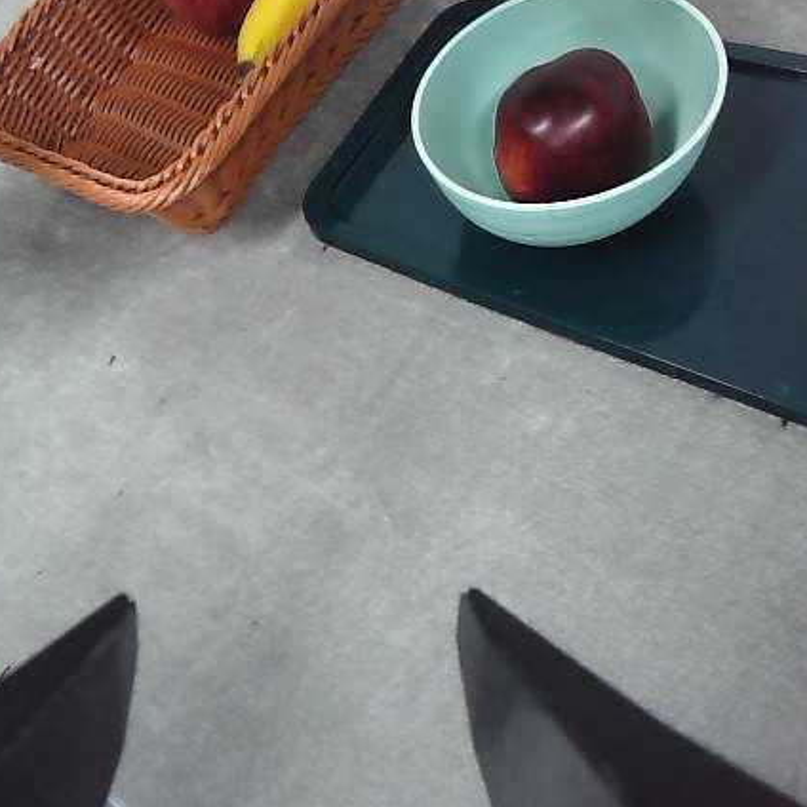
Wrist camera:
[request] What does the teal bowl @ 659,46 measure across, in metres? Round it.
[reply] 0.12 metres
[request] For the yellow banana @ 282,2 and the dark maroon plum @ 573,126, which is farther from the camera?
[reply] The yellow banana
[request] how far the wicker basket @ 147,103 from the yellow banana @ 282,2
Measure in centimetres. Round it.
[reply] 11 centimetres
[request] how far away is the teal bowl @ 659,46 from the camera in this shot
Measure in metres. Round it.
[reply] 0.35 metres
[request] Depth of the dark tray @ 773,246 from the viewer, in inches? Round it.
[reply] 13 inches
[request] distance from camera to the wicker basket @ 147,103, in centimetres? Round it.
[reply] 51 centimetres
